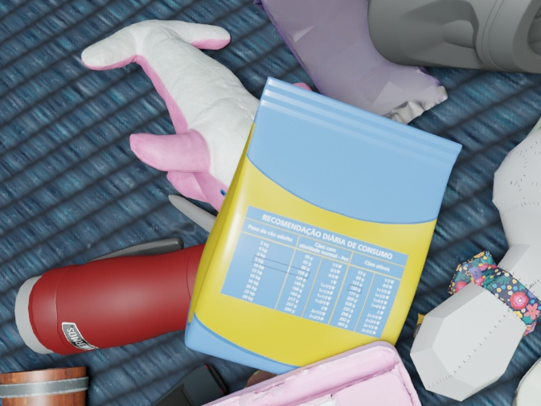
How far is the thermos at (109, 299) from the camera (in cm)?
69.7
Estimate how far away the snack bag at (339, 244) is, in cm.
56.4
